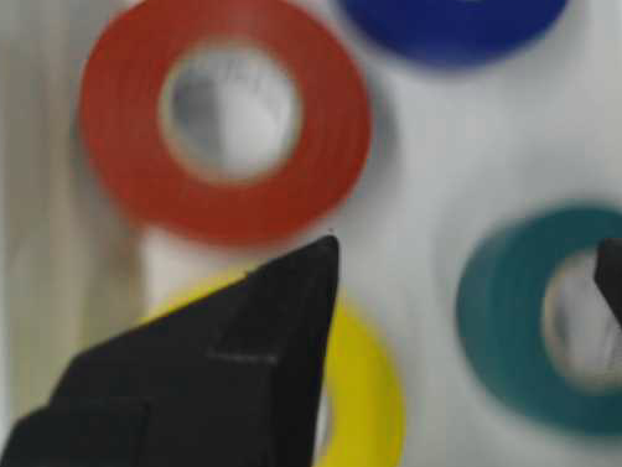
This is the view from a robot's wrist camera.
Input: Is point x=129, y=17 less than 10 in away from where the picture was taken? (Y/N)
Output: Y.
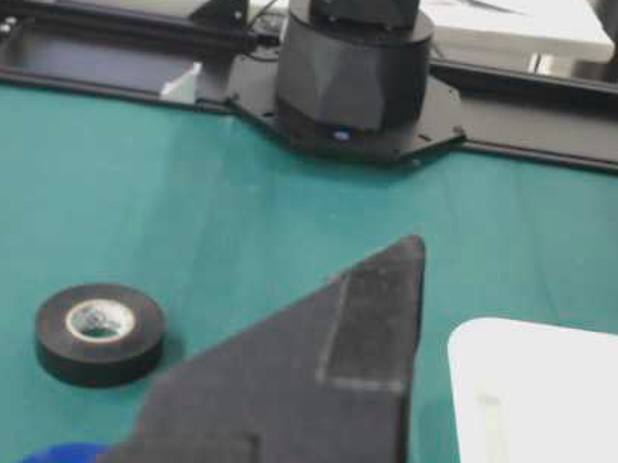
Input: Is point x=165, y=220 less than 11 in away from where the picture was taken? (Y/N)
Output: N.
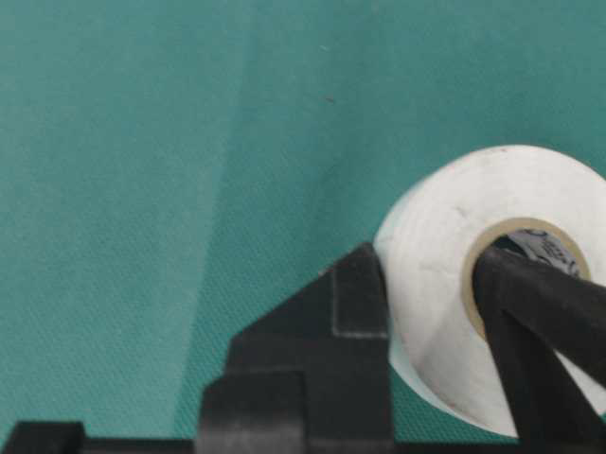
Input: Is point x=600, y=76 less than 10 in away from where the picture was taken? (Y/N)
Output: Y.
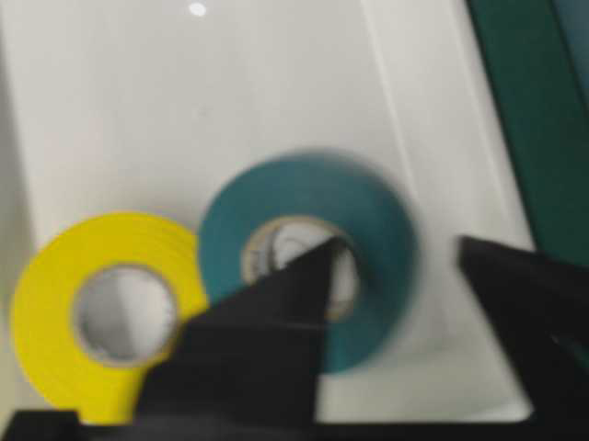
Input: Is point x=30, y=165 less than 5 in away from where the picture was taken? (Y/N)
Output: N.
